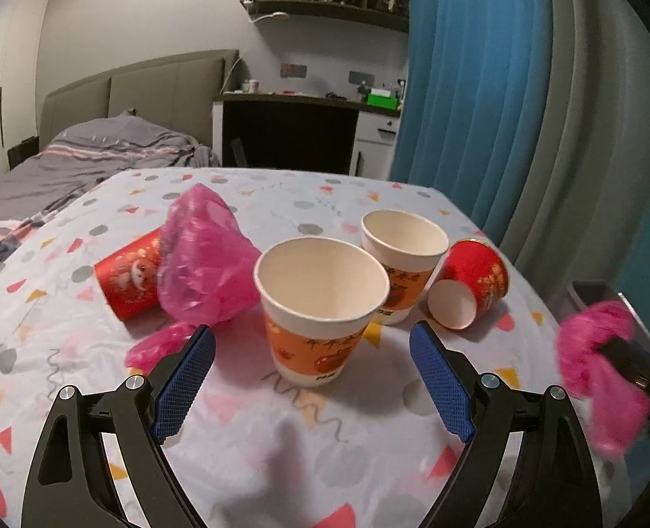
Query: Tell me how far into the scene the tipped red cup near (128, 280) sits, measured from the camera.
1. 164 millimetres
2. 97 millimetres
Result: 1
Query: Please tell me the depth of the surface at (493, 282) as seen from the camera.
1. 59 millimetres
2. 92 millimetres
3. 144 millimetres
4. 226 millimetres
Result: 4
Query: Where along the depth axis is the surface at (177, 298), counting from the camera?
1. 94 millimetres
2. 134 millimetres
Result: 2
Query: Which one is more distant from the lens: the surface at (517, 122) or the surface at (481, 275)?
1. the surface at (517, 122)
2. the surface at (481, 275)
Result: 1
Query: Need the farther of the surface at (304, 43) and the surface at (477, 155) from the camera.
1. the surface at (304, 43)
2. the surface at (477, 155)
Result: 1
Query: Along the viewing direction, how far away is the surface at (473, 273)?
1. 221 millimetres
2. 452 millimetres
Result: 1
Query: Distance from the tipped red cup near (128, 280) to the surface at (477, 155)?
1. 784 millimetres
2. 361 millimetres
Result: 1
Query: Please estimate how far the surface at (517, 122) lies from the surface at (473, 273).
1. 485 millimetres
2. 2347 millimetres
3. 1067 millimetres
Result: 1
